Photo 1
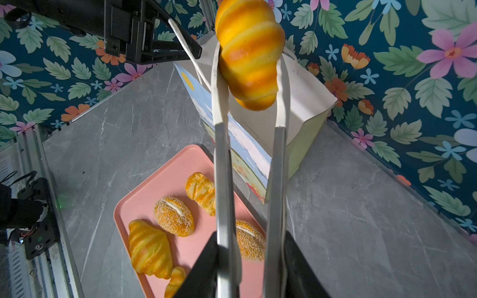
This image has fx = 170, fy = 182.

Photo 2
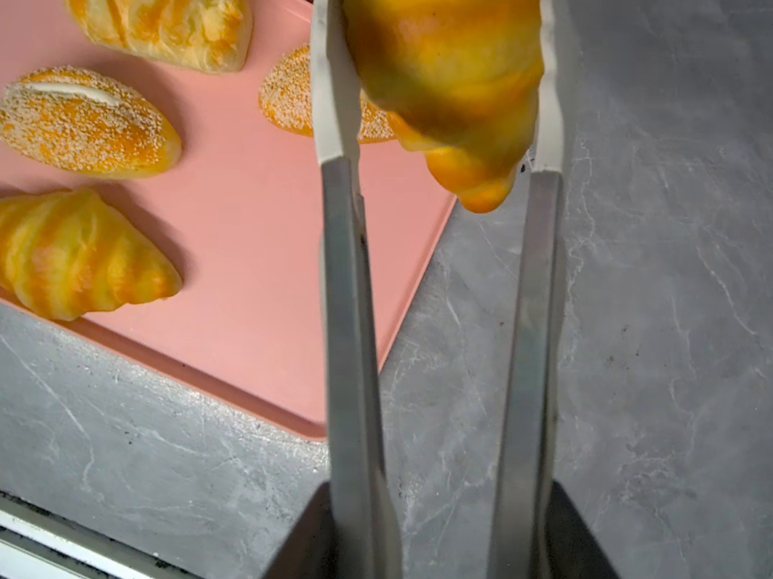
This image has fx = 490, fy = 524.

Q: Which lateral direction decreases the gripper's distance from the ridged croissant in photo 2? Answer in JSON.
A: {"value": "left"}
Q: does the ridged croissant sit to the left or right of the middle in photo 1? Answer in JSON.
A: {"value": "left"}
